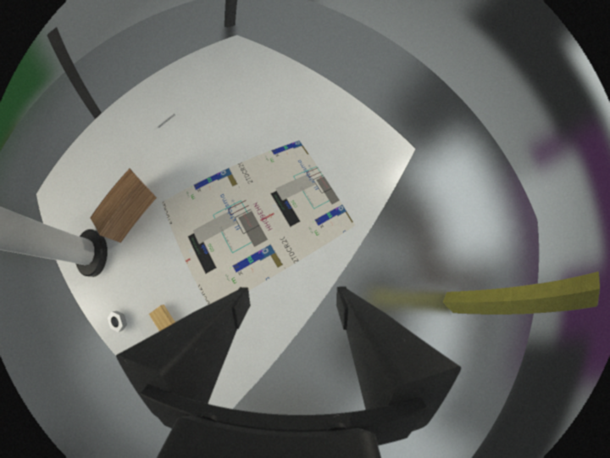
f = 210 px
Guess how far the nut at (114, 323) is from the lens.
22.1 cm
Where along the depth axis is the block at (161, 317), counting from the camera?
24.6 cm
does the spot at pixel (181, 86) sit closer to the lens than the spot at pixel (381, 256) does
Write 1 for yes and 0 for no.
1
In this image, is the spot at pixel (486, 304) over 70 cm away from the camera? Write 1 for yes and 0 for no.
1
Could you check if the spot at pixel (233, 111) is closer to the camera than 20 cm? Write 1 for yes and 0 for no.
0
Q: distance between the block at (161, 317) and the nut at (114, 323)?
11.4 cm
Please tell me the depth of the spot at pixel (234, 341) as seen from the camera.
28.1 cm
